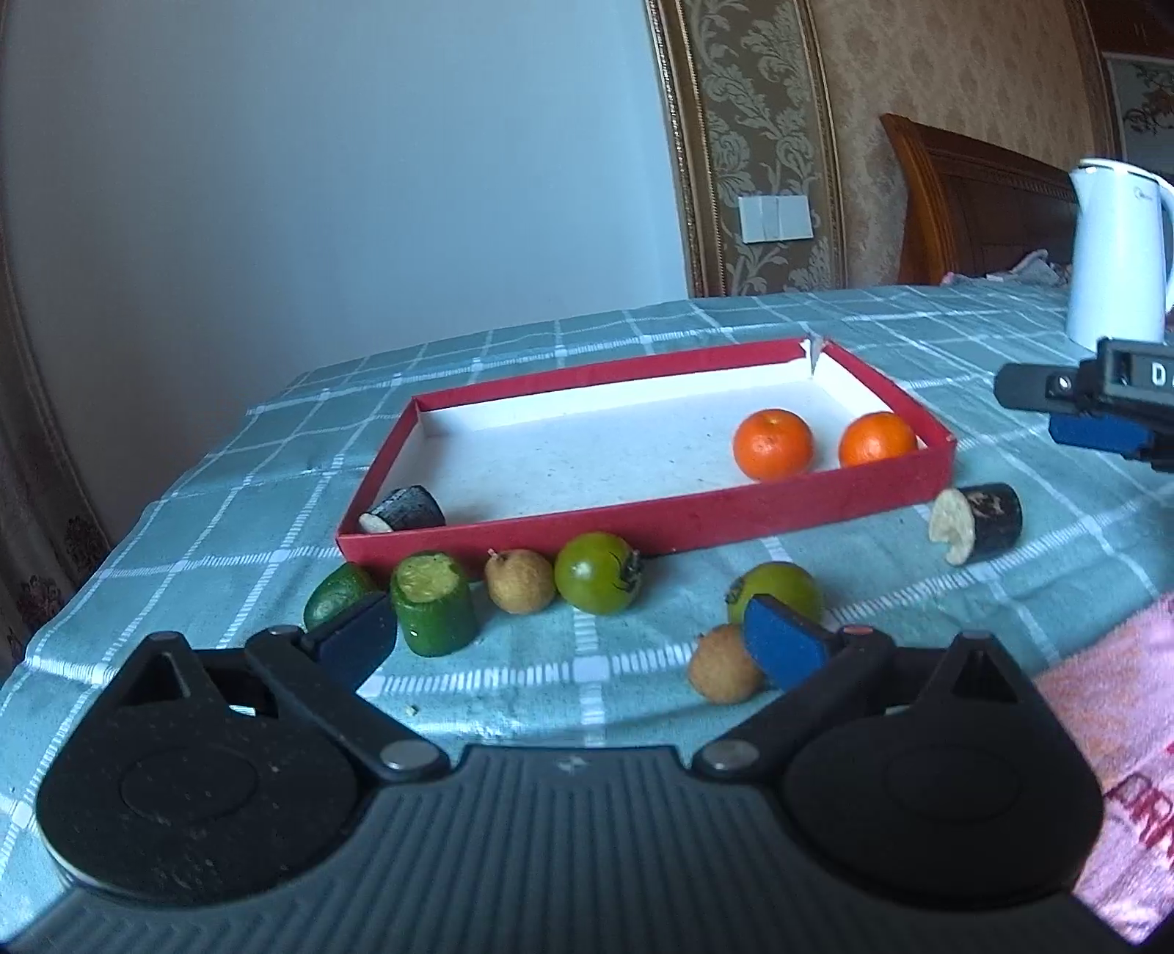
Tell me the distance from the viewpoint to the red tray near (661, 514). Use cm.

23.1cm.

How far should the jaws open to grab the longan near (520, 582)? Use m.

0.028m.

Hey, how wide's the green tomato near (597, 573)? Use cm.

3.4cm.

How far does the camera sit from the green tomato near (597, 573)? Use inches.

8.1in.

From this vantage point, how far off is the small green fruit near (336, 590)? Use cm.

21.6cm.

